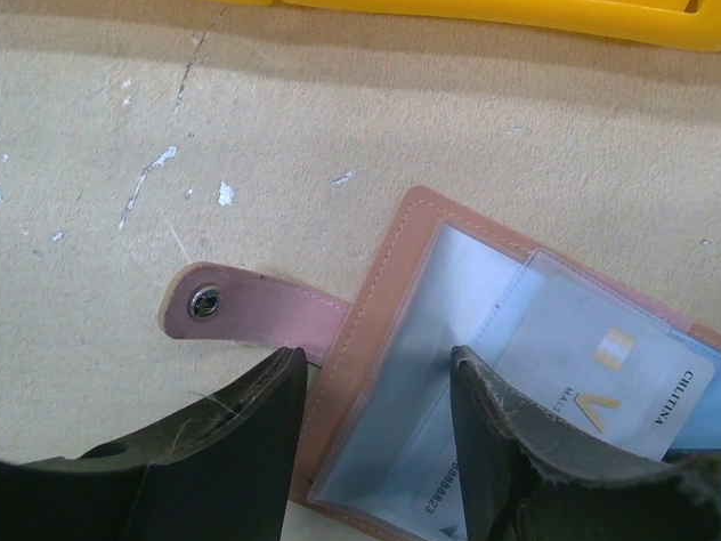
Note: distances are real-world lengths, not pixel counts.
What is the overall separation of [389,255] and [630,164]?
0.081 meters

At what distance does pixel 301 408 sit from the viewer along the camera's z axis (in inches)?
5.57

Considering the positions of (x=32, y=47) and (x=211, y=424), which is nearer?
(x=211, y=424)

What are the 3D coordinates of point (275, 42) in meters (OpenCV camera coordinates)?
(-0.026, -0.070, 0.154)

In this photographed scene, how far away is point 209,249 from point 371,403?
2.74 inches

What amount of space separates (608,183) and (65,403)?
0.184m

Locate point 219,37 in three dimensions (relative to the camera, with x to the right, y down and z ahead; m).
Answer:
(-0.043, -0.072, 0.155)

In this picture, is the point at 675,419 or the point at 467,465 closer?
the point at 467,465

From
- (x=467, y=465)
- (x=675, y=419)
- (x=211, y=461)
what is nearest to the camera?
(x=211, y=461)

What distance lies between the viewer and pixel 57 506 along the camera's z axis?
47mm

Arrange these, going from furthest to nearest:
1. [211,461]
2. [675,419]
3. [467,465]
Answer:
[675,419] > [467,465] > [211,461]

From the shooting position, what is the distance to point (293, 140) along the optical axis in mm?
154

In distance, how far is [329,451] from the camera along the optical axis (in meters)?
0.154

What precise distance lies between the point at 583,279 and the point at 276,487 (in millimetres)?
107

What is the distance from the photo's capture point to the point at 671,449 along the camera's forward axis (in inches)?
5.77

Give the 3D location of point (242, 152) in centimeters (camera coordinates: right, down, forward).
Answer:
(-3.6, -3.6, 15.5)

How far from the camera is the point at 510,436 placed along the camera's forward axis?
0.255 ft

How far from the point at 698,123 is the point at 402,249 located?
103mm

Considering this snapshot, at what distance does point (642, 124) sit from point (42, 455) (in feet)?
0.709

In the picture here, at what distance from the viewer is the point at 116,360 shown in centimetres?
15.9

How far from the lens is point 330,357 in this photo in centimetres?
15.5

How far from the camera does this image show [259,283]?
145mm

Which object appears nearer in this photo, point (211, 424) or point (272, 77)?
point (211, 424)
